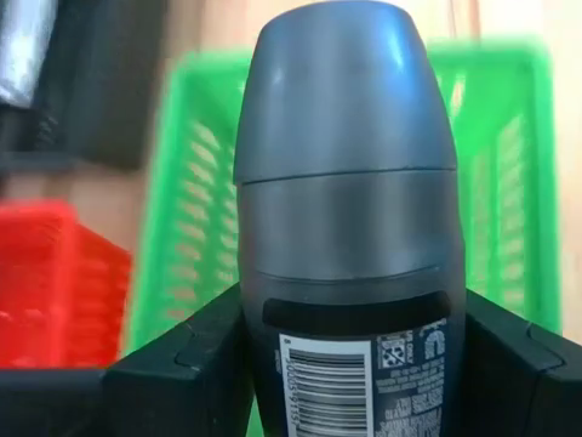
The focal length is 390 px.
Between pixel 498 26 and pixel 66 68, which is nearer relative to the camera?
pixel 498 26

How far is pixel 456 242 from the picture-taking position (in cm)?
7.0

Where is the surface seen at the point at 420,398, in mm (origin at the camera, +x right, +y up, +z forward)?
(22, -31, 65)

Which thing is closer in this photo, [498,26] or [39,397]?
[39,397]

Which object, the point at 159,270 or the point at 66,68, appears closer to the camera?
the point at 159,270

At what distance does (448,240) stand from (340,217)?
21mm

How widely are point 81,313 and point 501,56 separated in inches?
6.08

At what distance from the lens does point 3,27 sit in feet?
0.703

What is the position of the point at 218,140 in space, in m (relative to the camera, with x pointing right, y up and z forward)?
(-0.027, 0.030, 0.151)

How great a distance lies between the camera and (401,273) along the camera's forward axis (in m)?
0.063

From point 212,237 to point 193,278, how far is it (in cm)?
1.9

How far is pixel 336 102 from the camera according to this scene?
0.212ft

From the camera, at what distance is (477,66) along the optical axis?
4.34 inches

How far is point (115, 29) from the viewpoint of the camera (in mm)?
172

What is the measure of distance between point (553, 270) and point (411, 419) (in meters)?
0.055

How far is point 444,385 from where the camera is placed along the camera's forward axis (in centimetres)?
6.9

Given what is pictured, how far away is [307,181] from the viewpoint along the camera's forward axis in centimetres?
6.5
